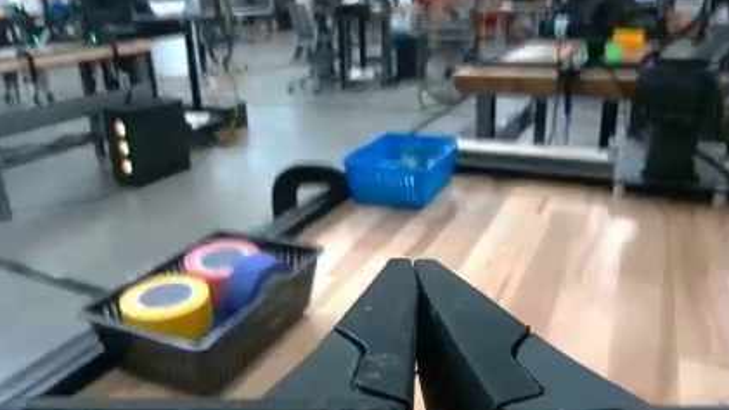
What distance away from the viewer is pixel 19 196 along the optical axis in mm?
3478

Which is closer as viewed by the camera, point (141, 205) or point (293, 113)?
point (141, 205)

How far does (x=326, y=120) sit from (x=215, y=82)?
1263mm

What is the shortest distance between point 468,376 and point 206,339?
1.018ft

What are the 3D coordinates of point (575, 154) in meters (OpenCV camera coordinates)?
(0.310, -0.074, 0.822)

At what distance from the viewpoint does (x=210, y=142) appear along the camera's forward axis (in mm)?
4518

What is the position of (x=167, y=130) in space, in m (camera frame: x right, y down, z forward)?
(-1.294, -0.489, 3.662)

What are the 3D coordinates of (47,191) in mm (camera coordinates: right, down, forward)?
(-2014, -89, 3537)

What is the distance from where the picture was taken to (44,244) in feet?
9.163

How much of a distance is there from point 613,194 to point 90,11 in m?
3.811

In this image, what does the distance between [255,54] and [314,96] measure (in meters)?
0.735

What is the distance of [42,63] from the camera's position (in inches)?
114.14

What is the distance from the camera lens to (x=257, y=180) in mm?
3616

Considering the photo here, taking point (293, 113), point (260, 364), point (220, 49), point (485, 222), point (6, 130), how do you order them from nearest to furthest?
point (260, 364) → point (485, 222) → point (6, 130) → point (293, 113) → point (220, 49)

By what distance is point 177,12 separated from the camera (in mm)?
4015

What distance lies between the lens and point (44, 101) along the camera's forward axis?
3699 mm

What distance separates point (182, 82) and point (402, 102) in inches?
79.85

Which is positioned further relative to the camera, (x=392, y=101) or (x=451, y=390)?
(x=392, y=101)

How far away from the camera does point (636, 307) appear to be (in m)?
0.456

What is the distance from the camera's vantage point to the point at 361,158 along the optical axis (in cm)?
73.8

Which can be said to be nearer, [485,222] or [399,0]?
[485,222]

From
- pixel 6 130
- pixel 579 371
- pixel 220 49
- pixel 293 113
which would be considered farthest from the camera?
pixel 220 49

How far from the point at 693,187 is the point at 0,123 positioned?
3428mm
